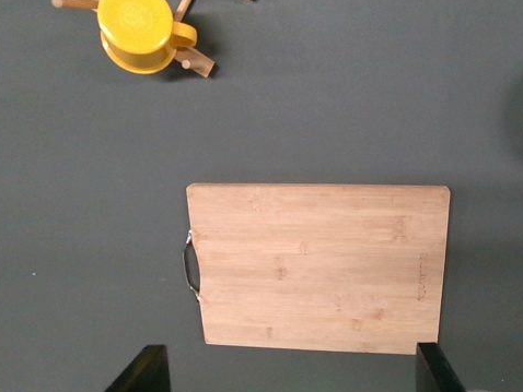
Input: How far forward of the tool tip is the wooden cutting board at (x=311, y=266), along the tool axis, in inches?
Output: ~15.5 inches
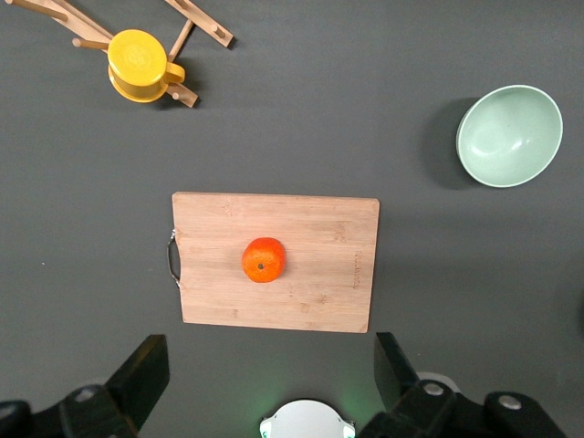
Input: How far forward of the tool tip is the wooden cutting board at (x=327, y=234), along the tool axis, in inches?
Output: ~16.1 inches
